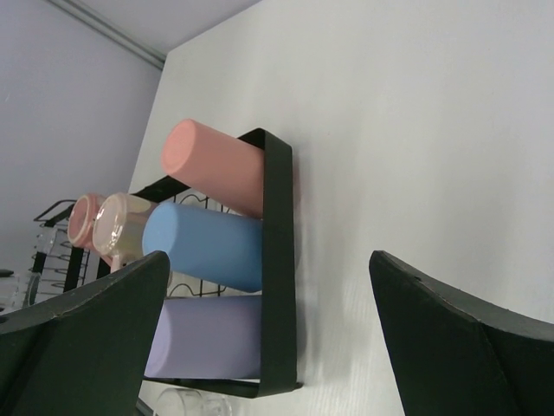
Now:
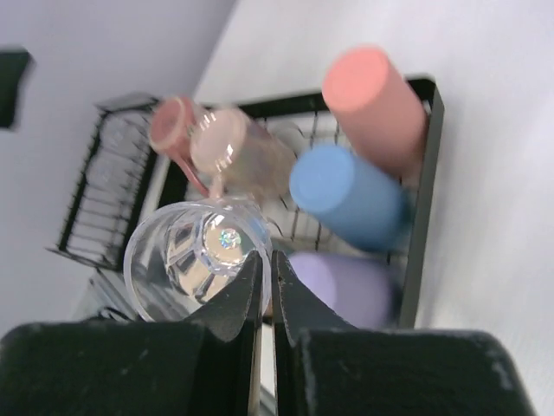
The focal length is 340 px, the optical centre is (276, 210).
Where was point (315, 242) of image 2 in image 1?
[219, 293]
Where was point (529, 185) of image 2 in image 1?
[366, 194]
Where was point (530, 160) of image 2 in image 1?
[363, 172]
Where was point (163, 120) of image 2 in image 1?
[78, 218]
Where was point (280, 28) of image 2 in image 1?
[182, 117]
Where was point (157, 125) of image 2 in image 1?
[74, 223]
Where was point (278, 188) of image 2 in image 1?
hidden
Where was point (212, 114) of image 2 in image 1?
[105, 202]
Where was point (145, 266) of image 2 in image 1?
out of view
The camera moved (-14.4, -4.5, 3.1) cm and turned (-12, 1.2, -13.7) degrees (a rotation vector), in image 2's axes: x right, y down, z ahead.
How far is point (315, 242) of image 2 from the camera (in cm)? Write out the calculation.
Same point in image 1: (219, 293)
Lens distortion: small
Corrected for the turn = (219, 293) rotated by (12, -1.2, 13.7) degrees = (204, 205)
Parallax in x = 204 - 315 = -111 px
Pixels from centre = 204 - 276 = -72 px
Depth = (focal length * move right - pixels from centre * move ahead) / parallax = (340 * (-14.4) - (-72) * 3.1) / (-111) = (-4896 - (-223.2)) / (-111) = -4672.8 / (-111) = 42.1 cm
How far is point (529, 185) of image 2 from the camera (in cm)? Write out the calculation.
Same point in image 1: (366, 194)
Lens distortion: small
Corrected for the turn = (366, 194) rotated by (12, -1.2, 13.7) degrees = (371, 144)
Parallax in x = 371 - 529 = -158 px
Pixels from centre = 371 - 276 = 95 px
Depth = (focal length * move right - pixels from centre * move ahead) / parallax = (340 * (-14.4) - 95 * 3.1) / (-158) = (-4896 - 294.5) / (-158) = -5190.5 / (-158) = 32.9 cm
